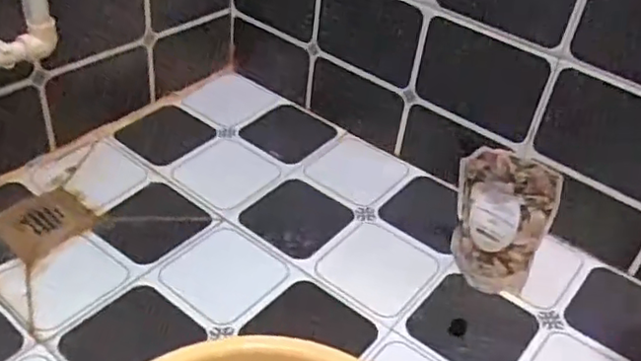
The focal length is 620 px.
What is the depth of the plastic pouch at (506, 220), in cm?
79.6
